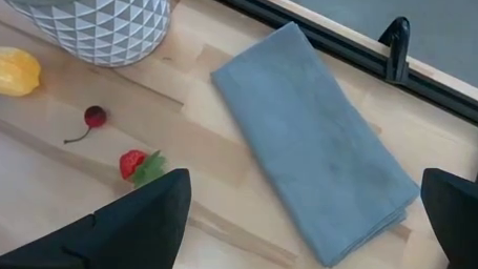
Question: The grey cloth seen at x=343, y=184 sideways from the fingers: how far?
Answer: Right: 5.0 cm

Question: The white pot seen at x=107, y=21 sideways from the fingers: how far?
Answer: Left: 16.7 cm

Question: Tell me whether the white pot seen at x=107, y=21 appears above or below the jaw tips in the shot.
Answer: Above

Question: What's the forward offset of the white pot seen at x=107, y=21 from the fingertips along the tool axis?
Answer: 21.6 cm

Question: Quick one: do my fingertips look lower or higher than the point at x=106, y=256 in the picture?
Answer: Higher

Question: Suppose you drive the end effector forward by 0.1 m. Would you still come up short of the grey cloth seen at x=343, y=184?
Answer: Yes

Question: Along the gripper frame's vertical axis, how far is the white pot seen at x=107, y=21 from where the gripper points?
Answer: Up: 3.6 cm

